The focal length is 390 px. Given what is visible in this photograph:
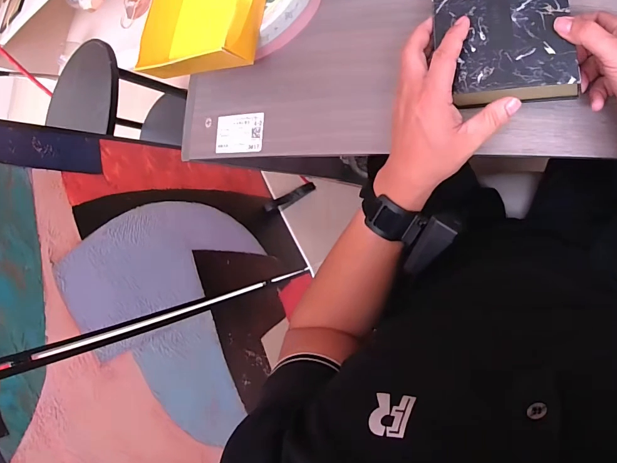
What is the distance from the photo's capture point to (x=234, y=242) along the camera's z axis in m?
0.955

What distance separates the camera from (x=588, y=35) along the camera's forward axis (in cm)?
21.4

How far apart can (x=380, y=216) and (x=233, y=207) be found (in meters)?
0.731

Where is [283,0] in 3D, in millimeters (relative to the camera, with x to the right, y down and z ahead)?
(-47, -264, 397)

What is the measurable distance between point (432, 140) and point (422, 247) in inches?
4.05

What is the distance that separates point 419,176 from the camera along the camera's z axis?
0.336m

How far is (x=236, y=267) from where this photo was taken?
3.012ft

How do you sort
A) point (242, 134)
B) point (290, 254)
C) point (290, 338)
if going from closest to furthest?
point (290, 338)
point (242, 134)
point (290, 254)

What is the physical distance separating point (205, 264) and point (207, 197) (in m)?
0.204

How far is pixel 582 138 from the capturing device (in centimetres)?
30.3

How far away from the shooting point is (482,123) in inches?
11.84

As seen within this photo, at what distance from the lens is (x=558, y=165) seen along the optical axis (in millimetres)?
487

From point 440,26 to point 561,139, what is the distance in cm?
16.6

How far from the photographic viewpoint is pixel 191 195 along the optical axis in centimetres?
91.7

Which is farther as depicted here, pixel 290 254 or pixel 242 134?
pixel 290 254

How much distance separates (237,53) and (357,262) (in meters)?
0.257

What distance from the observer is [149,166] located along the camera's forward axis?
0.824 meters

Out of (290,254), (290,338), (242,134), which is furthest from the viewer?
(290,254)

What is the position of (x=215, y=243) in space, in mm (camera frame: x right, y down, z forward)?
(-223, 30, 905)

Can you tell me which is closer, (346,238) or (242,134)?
(346,238)

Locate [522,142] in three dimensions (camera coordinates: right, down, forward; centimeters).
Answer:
(21.1, -8.9, 33.6)

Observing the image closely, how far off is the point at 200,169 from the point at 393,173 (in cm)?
77.0
